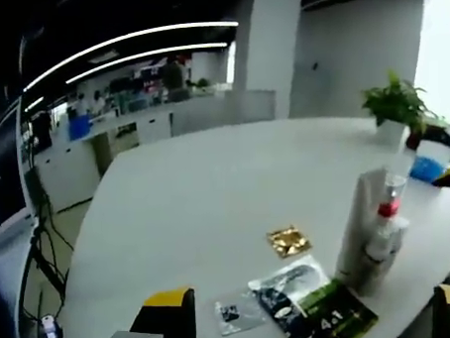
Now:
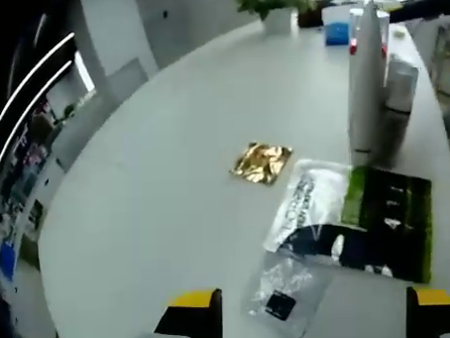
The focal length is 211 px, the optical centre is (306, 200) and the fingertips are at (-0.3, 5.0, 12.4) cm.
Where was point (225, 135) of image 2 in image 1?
[283, 210]
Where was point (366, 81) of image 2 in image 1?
[353, 228]
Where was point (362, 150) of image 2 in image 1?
[342, 271]
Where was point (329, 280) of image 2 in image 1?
[264, 323]
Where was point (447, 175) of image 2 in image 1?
[397, 324]
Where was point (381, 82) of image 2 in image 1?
[363, 233]
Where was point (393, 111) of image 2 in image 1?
[366, 255]
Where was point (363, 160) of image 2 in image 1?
[341, 277]
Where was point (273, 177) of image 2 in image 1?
[286, 254]
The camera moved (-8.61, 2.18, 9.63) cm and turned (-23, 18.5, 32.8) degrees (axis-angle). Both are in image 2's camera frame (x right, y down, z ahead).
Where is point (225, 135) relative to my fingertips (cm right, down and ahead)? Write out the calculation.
In image 1: (283, 210)
Lens distortion: too large to triangulate
Depth by eye ≈ 30.0 cm
Right of the camera ≈ -12.7 cm
Down from the camera ≈ -10.2 cm
From the fingertips = (right, down, depth) − fingertips = (-12.7, -10.2, 30.0) − (-0.3, 5.0, 12.4) = (-12.4, -15.2, 17.6) cm
Between the fingers? no
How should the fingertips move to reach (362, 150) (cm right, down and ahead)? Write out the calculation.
In image 1: (342, 271)
Lens distortion: small
With the camera's turn undone = (342, 271) rotated by (23, -18.5, -32.8) degrees = (284, 177)
Disparity in x = 284 − 362 = -78 px
Pixels from centre = 284 − 306 = -22 px
Depth = (focal length × move right − pixels from centre × move ahead) / disparity = (211 × (-8.61) − (-22) × 9.63) / (-78) = (-1816.71 − (-211.86)) / (-78) = -1604.85 / (-78) = 20.6 cm
Right of the camera ≈ 5.7 cm
Down from the camera ≈ -5.1 cm
From the fingertips = (right, down, depth) − fingertips = (5.7, -5.1, 20.6) − (-0.3, 5.0, 12.4) = (6.0, -10.1, 8.2) cm
Between the fingers? no
